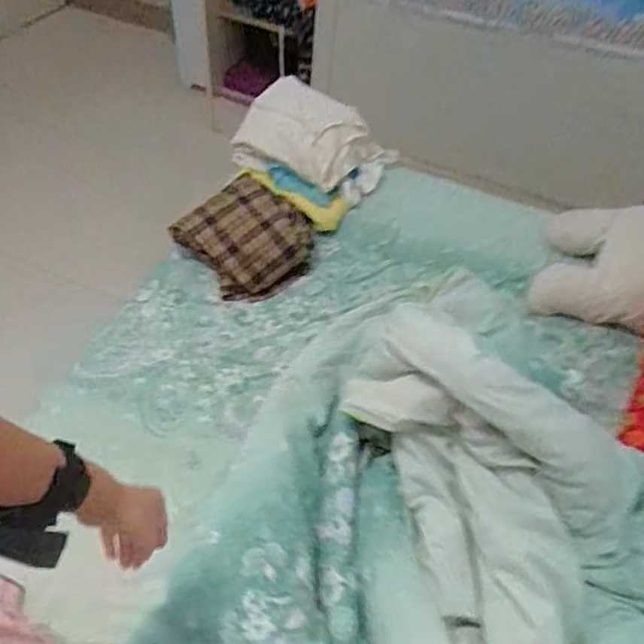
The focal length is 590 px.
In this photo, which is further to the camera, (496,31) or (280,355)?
(496,31)

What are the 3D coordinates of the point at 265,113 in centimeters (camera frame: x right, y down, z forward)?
(-12.7, -47.1, 134.5)

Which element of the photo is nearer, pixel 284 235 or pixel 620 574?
pixel 620 574

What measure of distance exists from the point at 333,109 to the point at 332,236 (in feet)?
1.004

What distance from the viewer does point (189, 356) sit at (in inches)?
42.93

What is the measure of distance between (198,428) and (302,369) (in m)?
0.208

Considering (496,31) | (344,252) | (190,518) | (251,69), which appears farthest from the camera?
(251,69)

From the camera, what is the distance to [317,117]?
138.2 centimetres

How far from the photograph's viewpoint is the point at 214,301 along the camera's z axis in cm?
117.6

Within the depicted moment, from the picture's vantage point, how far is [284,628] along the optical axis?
716 millimetres

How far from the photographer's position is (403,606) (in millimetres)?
763

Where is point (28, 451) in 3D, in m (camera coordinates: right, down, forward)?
(-0.226, 0.099, 0.456)

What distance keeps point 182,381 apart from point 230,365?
0.090 metres

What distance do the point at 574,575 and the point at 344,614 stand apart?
0.334 metres

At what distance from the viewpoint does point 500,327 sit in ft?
3.568

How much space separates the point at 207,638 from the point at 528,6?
72.61 inches

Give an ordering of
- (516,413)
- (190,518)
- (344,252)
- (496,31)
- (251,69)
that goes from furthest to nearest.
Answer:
1. (251,69)
2. (496,31)
3. (344,252)
4. (190,518)
5. (516,413)

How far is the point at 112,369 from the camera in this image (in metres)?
1.064

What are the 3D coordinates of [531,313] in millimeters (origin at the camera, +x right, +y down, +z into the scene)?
(432, -18, 1224)

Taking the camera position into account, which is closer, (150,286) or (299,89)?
(150,286)

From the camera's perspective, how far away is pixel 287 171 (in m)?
1.306

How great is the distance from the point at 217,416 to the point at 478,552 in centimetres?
46.7

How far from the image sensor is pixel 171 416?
3.313 ft
